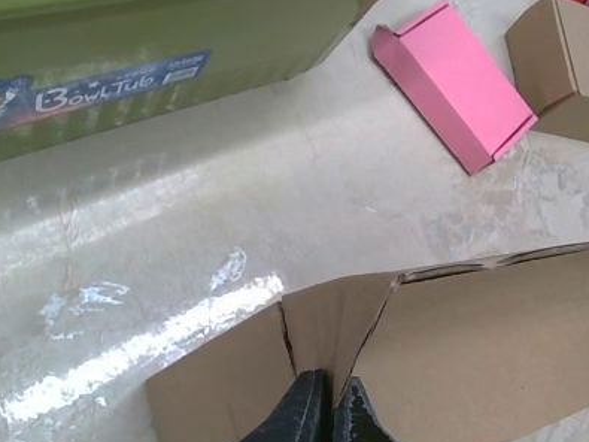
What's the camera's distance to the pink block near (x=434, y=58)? 46.1cm
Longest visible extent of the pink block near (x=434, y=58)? 12.8cm
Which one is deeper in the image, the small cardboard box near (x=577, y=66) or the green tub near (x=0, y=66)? the small cardboard box
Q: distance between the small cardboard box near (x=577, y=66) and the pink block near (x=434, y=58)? 13.5cm
